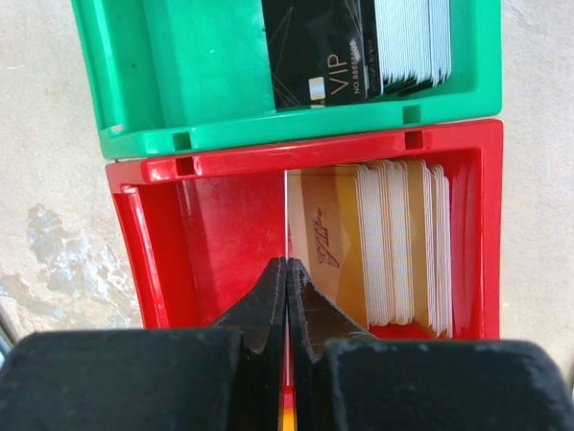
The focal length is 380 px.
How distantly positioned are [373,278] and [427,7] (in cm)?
12.6

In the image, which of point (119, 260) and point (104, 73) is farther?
point (119, 260)

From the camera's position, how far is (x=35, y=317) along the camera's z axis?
0.821 ft

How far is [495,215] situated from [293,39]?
0.437ft

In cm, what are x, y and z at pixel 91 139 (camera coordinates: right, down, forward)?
(-11.6, -4.5, 22.5)

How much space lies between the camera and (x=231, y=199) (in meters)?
0.229

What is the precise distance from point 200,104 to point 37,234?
0.438 ft

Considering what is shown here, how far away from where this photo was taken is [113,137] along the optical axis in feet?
0.573

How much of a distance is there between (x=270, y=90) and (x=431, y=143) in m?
0.105

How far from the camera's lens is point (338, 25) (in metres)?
0.187

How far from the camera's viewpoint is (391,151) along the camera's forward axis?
14.6 centimetres

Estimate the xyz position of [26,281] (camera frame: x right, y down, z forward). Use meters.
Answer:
(-0.170, 0.043, 0.245)

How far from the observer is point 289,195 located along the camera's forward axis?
22.5cm

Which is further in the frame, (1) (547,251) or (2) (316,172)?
(1) (547,251)

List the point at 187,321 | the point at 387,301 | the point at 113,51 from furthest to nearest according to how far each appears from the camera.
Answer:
the point at 187,321, the point at 387,301, the point at 113,51

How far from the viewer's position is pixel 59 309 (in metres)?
0.249

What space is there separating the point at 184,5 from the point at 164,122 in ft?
0.210

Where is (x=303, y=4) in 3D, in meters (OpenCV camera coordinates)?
(0.009, -0.108, 0.193)

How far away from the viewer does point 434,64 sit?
160 mm

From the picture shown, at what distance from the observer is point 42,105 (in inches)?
8.70

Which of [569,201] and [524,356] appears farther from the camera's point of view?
[569,201]

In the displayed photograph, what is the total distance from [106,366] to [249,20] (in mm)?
213

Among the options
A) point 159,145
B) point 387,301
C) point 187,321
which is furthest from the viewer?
point 187,321
